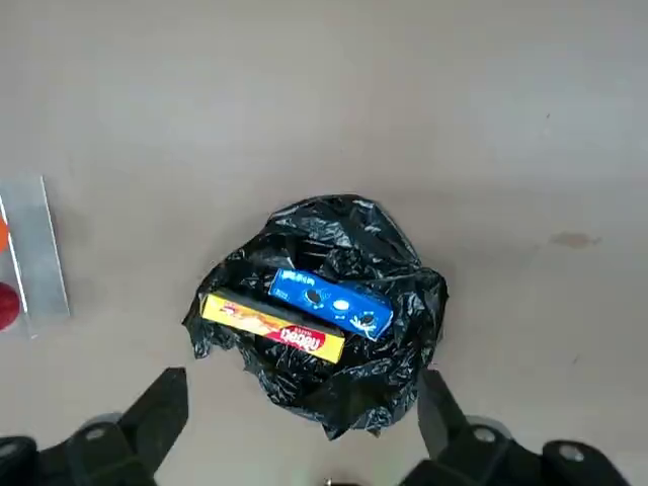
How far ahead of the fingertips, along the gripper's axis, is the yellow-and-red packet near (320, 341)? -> 37.5 centimetres.
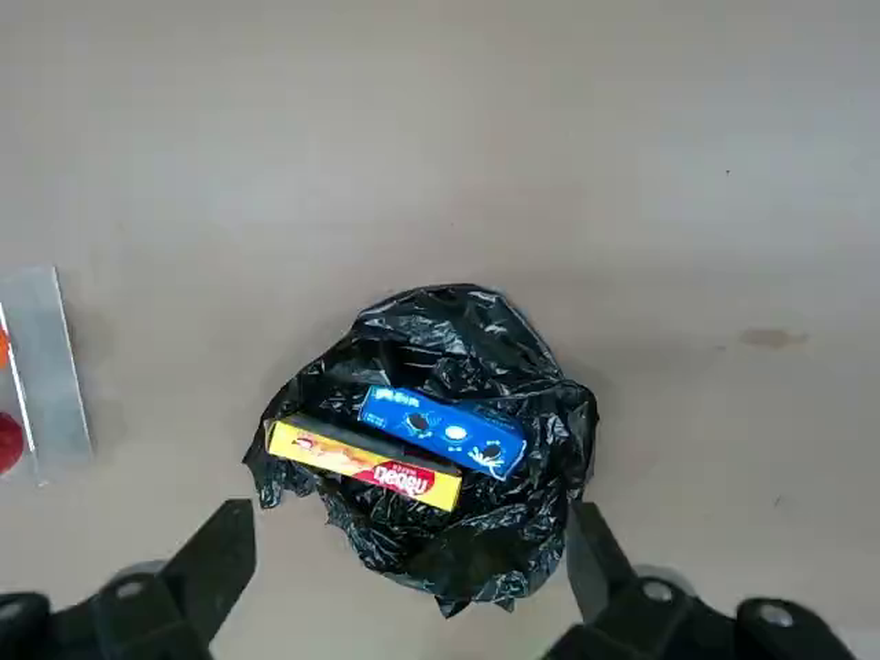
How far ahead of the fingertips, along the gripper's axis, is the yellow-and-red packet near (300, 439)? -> 37.3 centimetres.
